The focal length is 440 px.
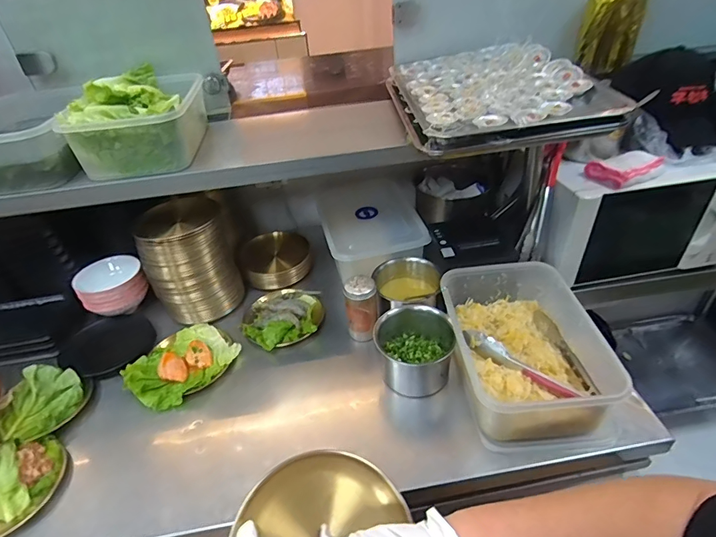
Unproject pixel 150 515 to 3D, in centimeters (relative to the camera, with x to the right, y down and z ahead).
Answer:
(-30.1, 35.8, 63.3)

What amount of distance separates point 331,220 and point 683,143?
758 millimetres

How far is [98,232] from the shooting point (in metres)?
0.915

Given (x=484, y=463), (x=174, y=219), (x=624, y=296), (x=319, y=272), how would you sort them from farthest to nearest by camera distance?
(x=624, y=296), (x=319, y=272), (x=174, y=219), (x=484, y=463)

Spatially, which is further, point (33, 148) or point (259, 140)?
point (259, 140)

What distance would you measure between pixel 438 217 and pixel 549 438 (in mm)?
593

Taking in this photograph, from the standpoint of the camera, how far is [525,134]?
0.688m

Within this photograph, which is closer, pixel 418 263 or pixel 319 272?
pixel 418 263

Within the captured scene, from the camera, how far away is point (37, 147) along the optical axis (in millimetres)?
746

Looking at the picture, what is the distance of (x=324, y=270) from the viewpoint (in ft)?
3.493

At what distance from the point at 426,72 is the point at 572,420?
784mm

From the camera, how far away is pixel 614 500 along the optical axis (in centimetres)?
35.6

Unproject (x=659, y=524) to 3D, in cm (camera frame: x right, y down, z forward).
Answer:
(23.0, 19.5, 33.4)

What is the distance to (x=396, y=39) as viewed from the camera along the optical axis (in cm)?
106.3

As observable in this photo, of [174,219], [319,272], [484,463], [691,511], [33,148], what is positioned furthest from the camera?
[319,272]

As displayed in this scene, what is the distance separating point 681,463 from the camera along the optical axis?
135.8 cm

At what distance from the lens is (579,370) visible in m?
0.681

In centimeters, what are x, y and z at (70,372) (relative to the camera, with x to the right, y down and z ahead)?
(-52.8, 19.0, 80.2)

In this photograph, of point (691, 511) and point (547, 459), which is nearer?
point (691, 511)

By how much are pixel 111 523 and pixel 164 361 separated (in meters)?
0.277

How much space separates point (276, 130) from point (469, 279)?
0.606 metres

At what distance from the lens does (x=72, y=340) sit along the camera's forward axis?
3.023ft

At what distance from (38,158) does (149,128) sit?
0.207 metres
